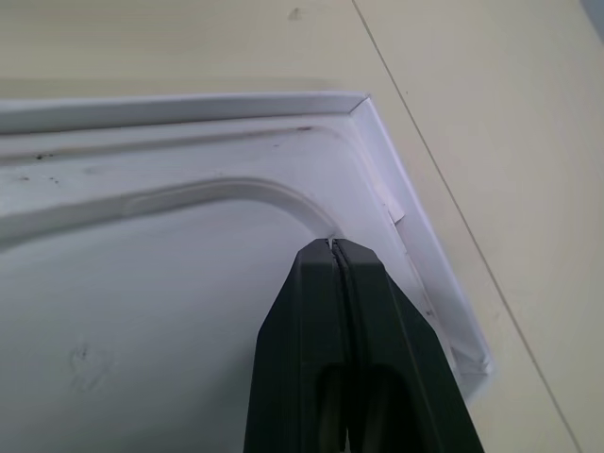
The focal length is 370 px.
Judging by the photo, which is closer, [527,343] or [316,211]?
[316,211]

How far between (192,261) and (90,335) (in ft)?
0.084

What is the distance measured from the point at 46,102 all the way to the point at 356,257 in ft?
0.239

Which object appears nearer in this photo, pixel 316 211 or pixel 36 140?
pixel 36 140

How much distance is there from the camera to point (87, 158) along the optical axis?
83 mm

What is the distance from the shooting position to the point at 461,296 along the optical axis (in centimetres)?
12.0

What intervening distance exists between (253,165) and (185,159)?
19 mm

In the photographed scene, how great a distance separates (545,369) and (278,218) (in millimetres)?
147

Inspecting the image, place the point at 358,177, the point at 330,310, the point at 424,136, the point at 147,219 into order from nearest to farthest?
the point at 330,310, the point at 147,219, the point at 358,177, the point at 424,136

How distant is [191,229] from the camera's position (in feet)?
0.293

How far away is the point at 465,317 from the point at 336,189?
0.191 ft

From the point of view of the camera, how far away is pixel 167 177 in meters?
0.090

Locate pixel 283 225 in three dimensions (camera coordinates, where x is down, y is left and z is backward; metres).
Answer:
(0.000, 0.004, -0.103)

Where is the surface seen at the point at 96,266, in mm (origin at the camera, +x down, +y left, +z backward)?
(8, 42, -77)

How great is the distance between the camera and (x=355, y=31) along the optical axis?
178 millimetres

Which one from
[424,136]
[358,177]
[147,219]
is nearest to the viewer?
[147,219]

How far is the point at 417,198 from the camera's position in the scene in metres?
0.127

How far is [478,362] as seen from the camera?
0.384ft

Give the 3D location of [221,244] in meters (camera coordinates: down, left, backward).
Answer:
(0.005, 0.019, -0.092)

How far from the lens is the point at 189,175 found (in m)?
0.094

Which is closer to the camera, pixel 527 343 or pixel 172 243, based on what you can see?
pixel 172 243

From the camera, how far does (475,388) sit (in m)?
0.114
